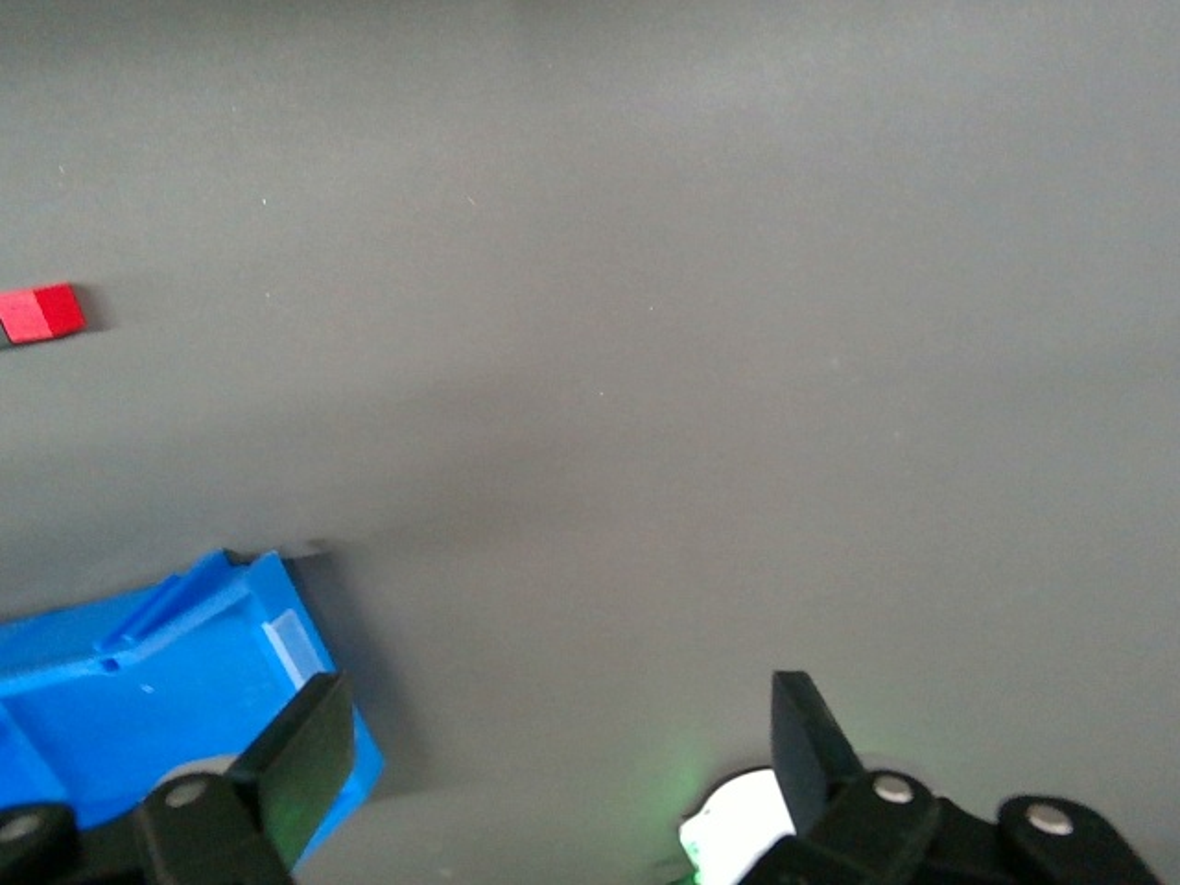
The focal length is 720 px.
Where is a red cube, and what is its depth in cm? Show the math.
Pixel: (41, 314)
Edge pixels: (37, 288), (46, 339)
Apparent span = √((46 - 37)² + (339 - 288)²) = 52 px
Actual span ≈ 3.7 cm
Depth = focal length · actual span / apparent span = 720 · 3.7 / 52 = 51.2 cm
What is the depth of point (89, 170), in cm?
51.7
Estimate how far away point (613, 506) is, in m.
0.62
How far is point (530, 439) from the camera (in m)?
0.60
